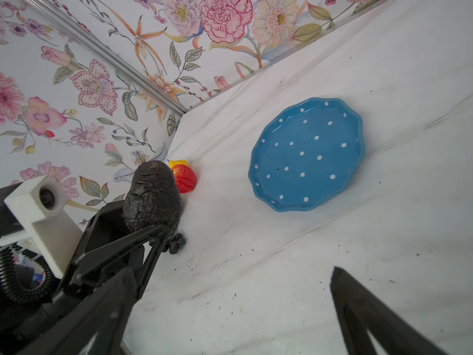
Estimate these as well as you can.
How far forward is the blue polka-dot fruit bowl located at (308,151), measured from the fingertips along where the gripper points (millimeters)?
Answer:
Approximately 245 mm
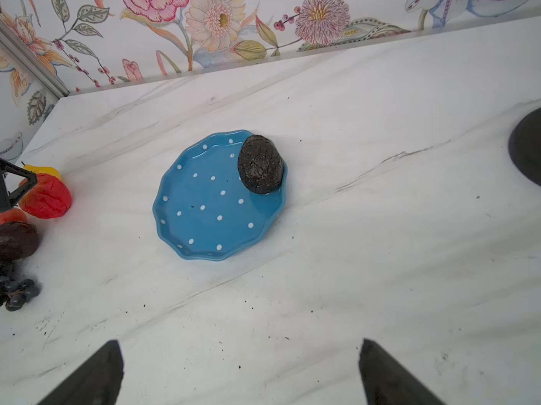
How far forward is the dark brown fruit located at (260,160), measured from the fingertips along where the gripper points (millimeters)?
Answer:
Approximately 235 mm
